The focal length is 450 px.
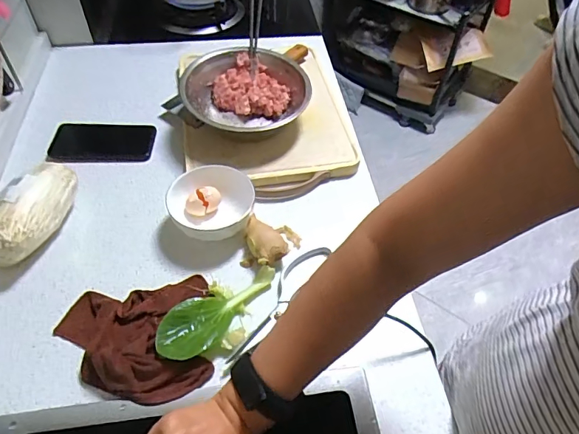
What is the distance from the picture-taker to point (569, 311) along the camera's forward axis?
387mm

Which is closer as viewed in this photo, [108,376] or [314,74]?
[108,376]

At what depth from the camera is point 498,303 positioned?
0.55m

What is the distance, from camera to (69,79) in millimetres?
994

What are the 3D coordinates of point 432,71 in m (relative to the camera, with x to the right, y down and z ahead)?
(0.618, -0.628, 1.945)

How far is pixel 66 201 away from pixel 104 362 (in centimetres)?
26.6

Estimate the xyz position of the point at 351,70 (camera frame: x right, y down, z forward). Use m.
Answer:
(0.288, -0.687, 2.101)

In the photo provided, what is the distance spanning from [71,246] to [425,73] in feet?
5.87

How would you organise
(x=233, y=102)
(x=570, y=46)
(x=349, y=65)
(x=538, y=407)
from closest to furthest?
(x=570, y=46), (x=538, y=407), (x=233, y=102), (x=349, y=65)

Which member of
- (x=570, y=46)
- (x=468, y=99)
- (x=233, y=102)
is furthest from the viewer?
(x=468, y=99)

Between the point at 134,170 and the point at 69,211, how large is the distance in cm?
12.3

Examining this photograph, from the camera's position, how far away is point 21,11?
0.92m

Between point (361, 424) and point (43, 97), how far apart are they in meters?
0.87

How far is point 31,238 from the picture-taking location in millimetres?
577

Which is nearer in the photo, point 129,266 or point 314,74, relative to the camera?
point 129,266

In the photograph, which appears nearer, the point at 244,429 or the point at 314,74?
the point at 244,429

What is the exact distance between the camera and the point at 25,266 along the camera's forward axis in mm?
611

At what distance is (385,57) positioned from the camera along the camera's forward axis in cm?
216.8

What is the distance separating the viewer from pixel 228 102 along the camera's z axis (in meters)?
0.78

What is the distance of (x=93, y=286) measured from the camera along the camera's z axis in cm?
58.4

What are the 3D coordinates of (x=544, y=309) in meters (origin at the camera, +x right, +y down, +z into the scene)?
(0.229, 0.083, 0.405)

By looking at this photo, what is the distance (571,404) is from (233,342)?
33.3 centimetres

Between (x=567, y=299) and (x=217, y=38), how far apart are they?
896 millimetres
